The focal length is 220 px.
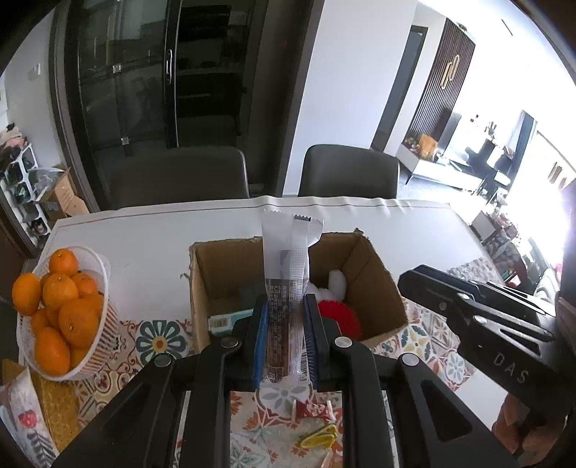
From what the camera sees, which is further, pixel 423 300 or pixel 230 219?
pixel 230 219

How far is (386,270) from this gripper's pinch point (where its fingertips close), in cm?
18.9

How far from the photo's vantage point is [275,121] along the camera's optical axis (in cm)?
137.8

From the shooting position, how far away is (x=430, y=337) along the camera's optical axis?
1.217 feet

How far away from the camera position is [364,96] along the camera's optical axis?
1.117 meters

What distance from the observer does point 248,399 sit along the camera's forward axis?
0.267 meters

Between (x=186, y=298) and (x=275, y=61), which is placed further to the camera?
(x=275, y=61)

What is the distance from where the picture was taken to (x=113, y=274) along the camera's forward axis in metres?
0.347

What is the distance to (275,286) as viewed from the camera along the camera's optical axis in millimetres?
112

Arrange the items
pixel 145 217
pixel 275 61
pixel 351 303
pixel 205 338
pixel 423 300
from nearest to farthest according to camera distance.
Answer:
pixel 423 300 → pixel 205 338 → pixel 351 303 → pixel 145 217 → pixel 275 61

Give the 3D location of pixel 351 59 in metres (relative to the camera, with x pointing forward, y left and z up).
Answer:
(0.907, -0.383, 1.073)

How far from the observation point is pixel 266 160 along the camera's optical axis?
5.320 ft

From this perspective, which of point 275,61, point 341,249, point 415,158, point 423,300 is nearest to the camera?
point 423,300

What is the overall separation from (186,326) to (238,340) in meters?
0.299

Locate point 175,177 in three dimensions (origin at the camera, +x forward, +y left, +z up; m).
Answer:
(0.474, 0.267, 0.164)

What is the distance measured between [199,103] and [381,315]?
3175 millimetres

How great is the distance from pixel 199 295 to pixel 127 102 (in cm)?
138.8

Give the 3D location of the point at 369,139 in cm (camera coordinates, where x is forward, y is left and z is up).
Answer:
(139.7, -61.0, 76.2)

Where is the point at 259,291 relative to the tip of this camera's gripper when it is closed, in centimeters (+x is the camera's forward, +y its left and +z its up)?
(20.1, 4.0, -3.6)

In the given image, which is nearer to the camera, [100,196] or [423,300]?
[423,300]

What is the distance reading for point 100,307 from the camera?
0.238 m

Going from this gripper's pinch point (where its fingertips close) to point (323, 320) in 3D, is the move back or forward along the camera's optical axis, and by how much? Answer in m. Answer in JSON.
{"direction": "back", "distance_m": 0.035}

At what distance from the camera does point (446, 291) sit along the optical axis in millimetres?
97

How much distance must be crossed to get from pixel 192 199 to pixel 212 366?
0.520 m

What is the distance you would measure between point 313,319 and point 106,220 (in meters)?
0.583

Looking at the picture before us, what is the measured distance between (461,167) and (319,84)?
2947 mm

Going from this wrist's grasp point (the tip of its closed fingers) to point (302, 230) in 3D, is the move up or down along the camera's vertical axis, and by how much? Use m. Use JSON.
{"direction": "up", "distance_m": 0.042}
